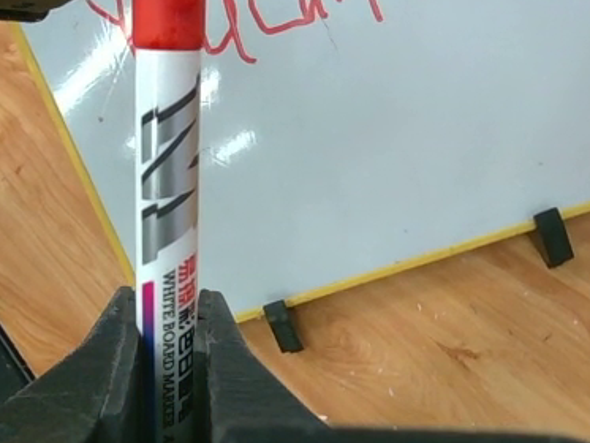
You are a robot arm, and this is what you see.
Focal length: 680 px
(1) Would you say the spot at pixel <15, 133> sits under 90 centimetres away from the camera?
A. No B. Yes
Solution: B
(2) Looking at this photo, is the spot at pixel <345, 413> or the spot at pixel <70, 427> farther from where the picture was taken?
A. the spot at pixel <70, 427> B. the spot at pixel <345, 413>
Solution: B
(3) How far back from the lens is the spot at pixel <369, 413>?
A. 39.3 centimetres B. 20.7 centimetres
Solution: A
